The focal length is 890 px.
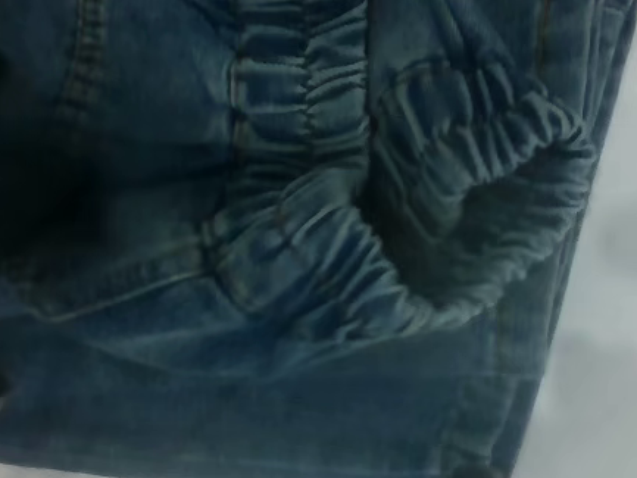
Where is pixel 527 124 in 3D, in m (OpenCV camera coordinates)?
(0.064, -0.035, 0.277)

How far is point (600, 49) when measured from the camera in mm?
307

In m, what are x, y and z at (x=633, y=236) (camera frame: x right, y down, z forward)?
(0.110, -0.001, 0.310)

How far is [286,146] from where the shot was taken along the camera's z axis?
0.979 feet

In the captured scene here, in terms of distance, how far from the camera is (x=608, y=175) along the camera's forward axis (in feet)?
1.03

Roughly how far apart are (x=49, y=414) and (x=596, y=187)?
217mm

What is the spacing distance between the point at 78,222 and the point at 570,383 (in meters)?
0.18

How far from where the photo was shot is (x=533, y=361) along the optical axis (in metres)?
0.30

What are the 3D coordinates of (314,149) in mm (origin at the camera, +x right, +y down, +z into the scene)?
(-1, -30, 297)

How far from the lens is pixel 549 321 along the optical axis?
0.30m

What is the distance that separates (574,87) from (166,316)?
15.4 cm

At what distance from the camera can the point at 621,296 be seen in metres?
0.31

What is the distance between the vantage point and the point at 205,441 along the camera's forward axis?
32.7 centimetres

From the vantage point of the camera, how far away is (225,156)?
303 millimetres

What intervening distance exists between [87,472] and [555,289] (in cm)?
18.9

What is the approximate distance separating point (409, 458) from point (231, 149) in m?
0.12

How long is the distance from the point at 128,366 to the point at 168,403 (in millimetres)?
20

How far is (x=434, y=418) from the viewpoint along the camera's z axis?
1.023 feet
